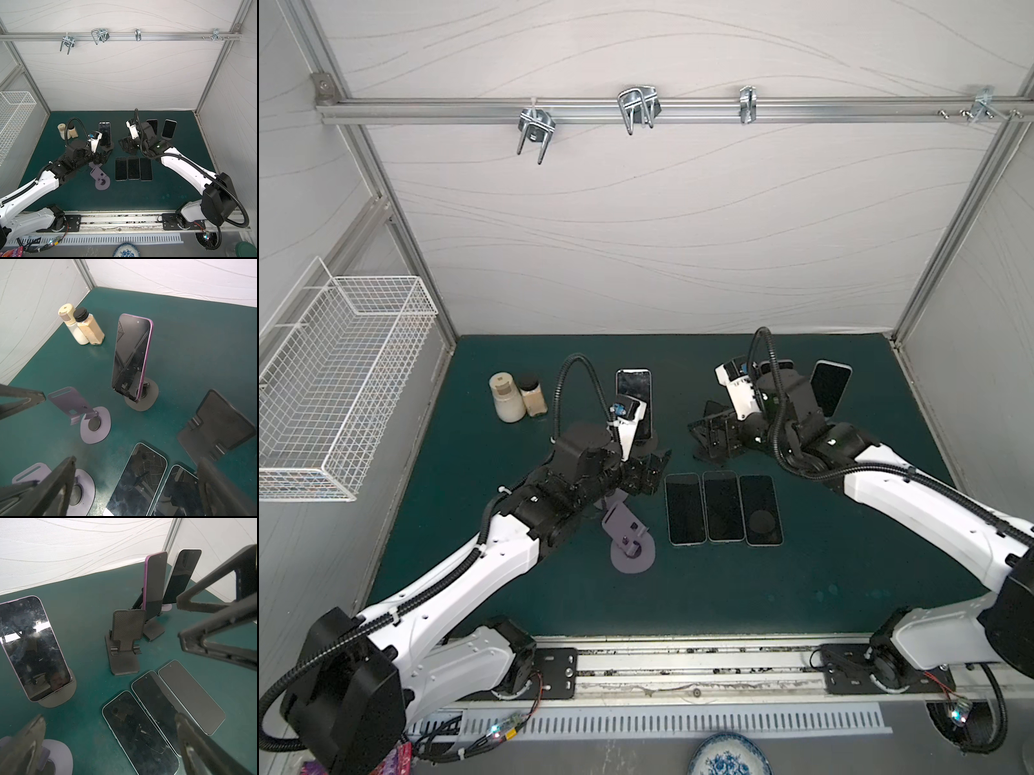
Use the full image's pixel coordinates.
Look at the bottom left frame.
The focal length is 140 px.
Follow the gripper's pointing line: does it get within 30 millimeters of the empty black stand located at x=125, y=642?
no
So if I just push forward from here, do I pass within 50 millimeters of the purple-edged phone located at x=29, y=647?
no
hmm, the black round phone stand located at x=60, y=696... left of my hand or right?
left
How far ahead along the tool axis is the empty black stand located at x=125, y=642 from the TCP in mm? No need to be exact. Just the number.
220
how far forward must the claw go to be level with the black round phone stand located at x=60, y=696
[mm] No need to be exact. Just the number.
152
300 millimeters forward along the gripper axis — would that still leave it short of the purple-edged phone located at x=29, y=647?
no
